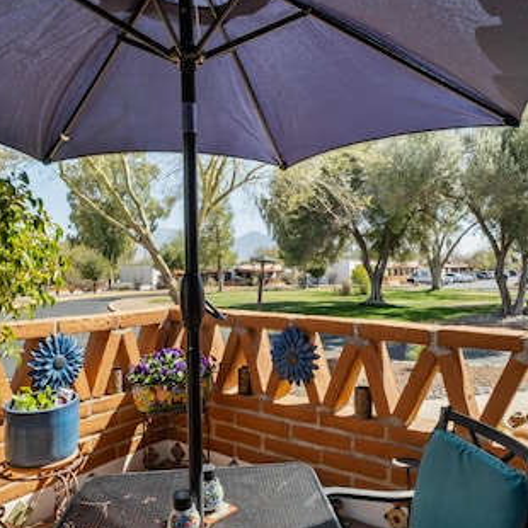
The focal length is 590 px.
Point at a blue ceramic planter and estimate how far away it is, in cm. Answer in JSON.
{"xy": [41, 435], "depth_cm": 227.6}
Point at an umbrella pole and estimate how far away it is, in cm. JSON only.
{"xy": [189, 223], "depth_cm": 152.3}
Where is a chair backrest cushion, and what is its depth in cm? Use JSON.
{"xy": [469, 513], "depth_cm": 156.0}
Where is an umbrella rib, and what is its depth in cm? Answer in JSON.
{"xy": [372, 41], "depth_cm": 176.0}
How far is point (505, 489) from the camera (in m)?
1.469
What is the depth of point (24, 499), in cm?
264.8
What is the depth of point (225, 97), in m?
2.270
